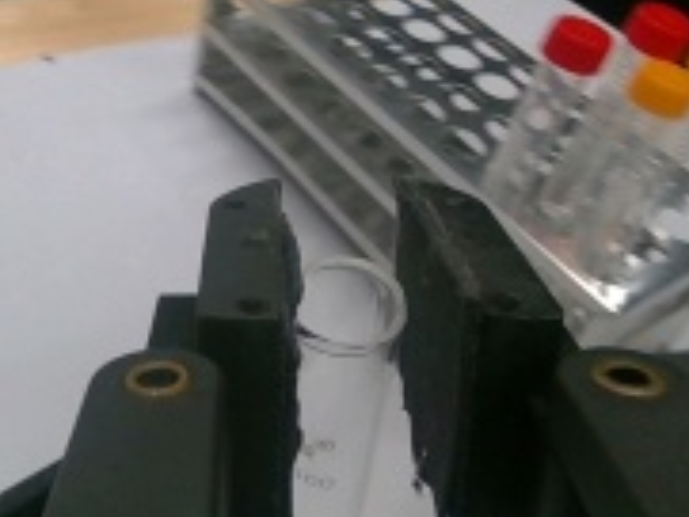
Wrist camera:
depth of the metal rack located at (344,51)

348mm

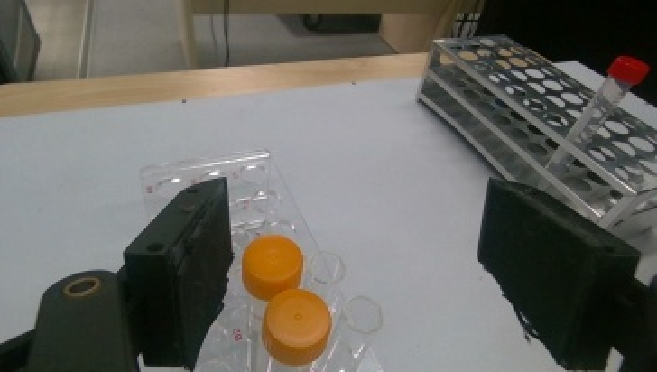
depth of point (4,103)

391mm

